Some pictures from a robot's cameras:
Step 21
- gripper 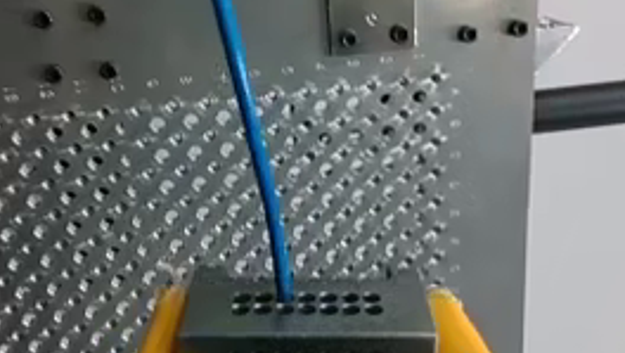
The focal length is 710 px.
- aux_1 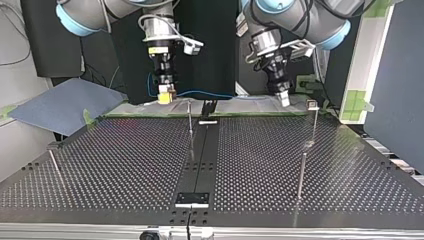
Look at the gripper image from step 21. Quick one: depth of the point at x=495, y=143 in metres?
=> 0.454
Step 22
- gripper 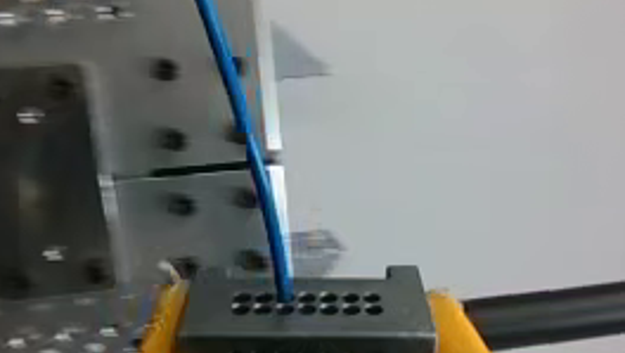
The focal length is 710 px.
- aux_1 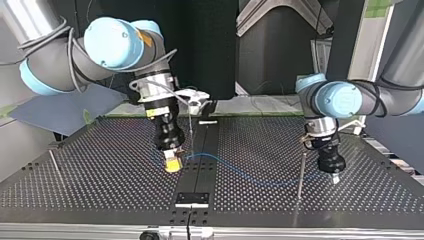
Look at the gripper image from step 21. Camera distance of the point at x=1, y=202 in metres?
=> 0.433
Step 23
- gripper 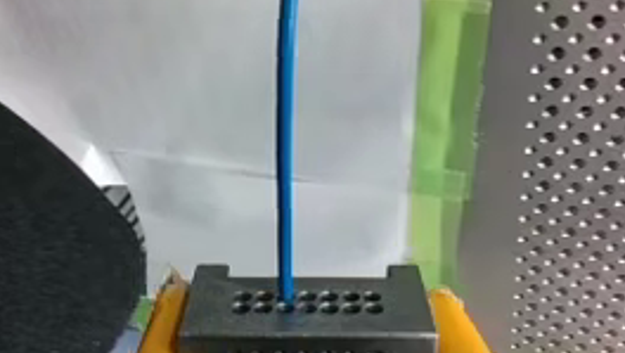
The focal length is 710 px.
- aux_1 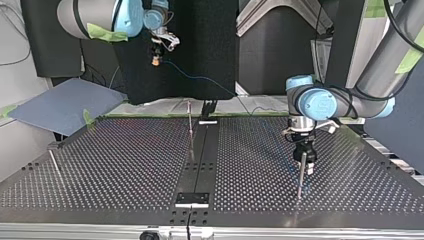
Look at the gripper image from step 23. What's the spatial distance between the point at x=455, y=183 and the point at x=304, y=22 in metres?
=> 0.158
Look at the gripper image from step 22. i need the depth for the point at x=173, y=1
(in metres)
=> 0.306
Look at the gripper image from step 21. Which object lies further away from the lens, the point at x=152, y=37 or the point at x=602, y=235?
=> point at x=602, y=235
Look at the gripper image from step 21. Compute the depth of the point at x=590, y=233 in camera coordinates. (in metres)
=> 0.518
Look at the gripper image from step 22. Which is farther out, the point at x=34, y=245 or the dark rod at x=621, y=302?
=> dark rod at x=621, y=302
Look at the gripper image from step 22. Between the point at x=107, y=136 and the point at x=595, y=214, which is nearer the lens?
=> point at x=107, y=136
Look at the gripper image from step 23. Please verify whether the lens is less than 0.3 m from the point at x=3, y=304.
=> Nope.
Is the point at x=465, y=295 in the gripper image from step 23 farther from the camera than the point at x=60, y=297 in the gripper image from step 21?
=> Yep.
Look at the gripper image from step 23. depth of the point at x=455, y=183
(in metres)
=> 0.518
